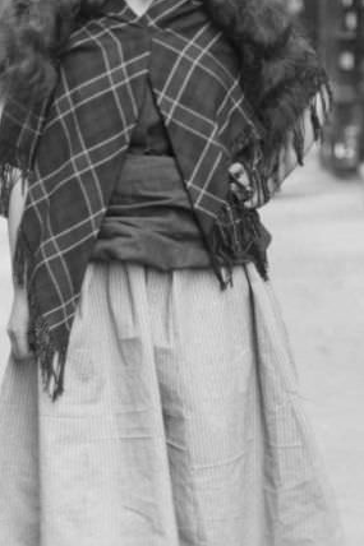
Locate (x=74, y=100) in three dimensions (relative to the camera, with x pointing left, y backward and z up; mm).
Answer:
(204, -4140, 330)

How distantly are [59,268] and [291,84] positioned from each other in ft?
1.92

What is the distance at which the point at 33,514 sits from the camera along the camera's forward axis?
4274 mm

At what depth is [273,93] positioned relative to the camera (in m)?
4.27

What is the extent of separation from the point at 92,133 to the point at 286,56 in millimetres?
422

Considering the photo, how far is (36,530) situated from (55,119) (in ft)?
2.66

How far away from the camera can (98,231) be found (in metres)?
4.13

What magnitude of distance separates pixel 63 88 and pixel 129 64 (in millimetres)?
140

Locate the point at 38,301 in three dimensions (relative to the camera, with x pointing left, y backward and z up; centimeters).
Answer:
(27, -418, -6)

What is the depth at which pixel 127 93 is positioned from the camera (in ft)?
13.5

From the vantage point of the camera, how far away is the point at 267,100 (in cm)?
428

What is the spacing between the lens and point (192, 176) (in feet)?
13.6

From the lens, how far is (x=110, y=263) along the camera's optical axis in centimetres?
419

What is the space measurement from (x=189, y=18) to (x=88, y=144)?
1.06ft

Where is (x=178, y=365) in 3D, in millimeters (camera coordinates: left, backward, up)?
(7, -4162, -177)

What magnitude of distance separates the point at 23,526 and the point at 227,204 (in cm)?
75

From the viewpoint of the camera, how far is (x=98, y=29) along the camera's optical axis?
4161mm

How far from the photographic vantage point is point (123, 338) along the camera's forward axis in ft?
13.7
